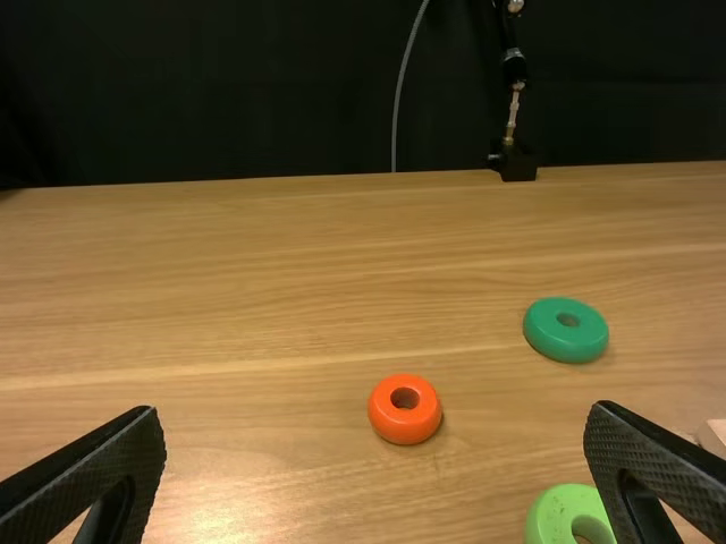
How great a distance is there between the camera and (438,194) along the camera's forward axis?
55.1 centimetres

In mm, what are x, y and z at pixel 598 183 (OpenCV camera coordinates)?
(307, -116, 586)

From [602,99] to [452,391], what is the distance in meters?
0.62

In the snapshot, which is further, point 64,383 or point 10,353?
point 10,353

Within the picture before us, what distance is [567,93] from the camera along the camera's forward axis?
0.69m

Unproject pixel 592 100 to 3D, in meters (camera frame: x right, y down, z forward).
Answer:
(0.357, -0.269, 0.696)

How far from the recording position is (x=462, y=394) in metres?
0.29

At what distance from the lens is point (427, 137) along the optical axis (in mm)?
692

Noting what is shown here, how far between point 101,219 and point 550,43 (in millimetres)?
652

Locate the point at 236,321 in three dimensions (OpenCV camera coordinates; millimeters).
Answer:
(-102, 40, 347)

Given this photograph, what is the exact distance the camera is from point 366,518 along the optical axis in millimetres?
219

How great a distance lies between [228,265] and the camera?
413 mm

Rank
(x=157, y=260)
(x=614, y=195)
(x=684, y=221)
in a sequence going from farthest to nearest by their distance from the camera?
1. (x=614, y=195)
2. (x=684, y=221)
3. (x=157, y=260)

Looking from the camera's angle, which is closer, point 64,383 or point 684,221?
point 64,383

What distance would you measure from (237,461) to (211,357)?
0.09 metres

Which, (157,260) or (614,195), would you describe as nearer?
(157,260)

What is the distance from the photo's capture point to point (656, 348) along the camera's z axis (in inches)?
12.65

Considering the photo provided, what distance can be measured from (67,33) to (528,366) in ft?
2.22

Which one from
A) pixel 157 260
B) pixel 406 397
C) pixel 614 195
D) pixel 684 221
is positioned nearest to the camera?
pixel 406 397

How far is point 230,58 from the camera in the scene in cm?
60.5

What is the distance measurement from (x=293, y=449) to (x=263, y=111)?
52.9cm

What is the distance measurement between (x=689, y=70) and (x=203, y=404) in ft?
2.71

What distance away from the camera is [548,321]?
1.039 ft
